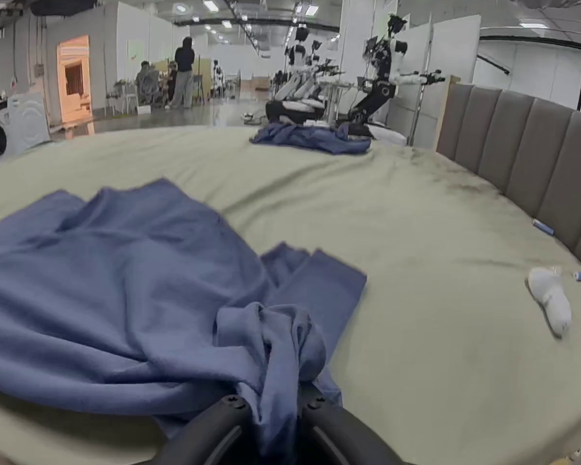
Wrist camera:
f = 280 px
Operator: Which of the surface at x=292, y=76 and the surface at x=325, y=130 is at the greater distance from the camera?
Robot: The surface at x=292, y=76.
Operator: What distance separates the surface at x=290, y=260 from the camera?
Robot: 27.3 centimetres.
Operator: Does the gap between the lens and the surface at x=85, y=255 exceed 60 centimetres? Return a boolean.
Robot: False
Operator: Could you figure out which of the surface at x=489, y=335 and the surface at x=313, y=239 is farther away?
Robot: The surface at x=313, y=239.
Operator: The surface at x=305, y=57 is how far from the surface at x=290, y=260?
Robot: 423.7 centimetres.
Operator: Give me the depth of the surface at x=305, y=57.
Robot: 359.2 centimetres.
Operator: what's the real distance the surface at x=325, y=130 to the surface at x=85, y=255
Robot: 75.7 centimetres.
